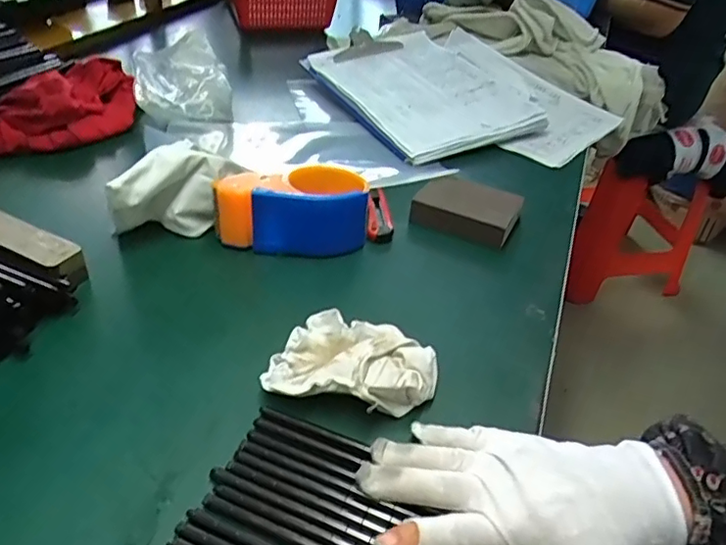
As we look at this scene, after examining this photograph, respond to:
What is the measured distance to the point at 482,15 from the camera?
0.951m

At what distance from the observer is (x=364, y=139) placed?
0.730 metres

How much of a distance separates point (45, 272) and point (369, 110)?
46.1cm

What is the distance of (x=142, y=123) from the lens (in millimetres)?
711

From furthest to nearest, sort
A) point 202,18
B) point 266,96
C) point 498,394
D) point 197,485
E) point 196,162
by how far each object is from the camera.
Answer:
1. point 202,18
2. point 266,96
3. point 196,162
4. point 498,394
5. point 197,485

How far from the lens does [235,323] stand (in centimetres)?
44.0

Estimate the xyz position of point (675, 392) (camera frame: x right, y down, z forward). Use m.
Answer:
(0.829, 0.318, 1.492)

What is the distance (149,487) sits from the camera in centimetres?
33.0

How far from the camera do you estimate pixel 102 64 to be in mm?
726

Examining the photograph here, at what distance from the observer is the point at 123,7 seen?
111.0 centimetres

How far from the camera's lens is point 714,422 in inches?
59.25

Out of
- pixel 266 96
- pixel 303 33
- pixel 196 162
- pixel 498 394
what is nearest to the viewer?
pixel 498 394

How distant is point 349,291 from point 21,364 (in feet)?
0.862

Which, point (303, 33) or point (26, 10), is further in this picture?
point (303, 33)

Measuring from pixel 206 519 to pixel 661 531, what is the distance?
242 millimetres

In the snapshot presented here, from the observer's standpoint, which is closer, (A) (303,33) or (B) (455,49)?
(B) (455,49)

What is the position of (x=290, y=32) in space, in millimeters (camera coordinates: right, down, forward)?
(-140, -464, 1089)

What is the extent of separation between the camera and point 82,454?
34.6 centimetres

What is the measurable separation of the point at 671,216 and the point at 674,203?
89 mm

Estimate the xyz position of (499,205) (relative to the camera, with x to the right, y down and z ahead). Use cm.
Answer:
(13.8, -6.8, 56.8)

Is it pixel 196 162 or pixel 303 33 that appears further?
pixel 303 33

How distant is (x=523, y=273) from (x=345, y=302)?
0.166 m

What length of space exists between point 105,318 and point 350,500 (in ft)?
0.831
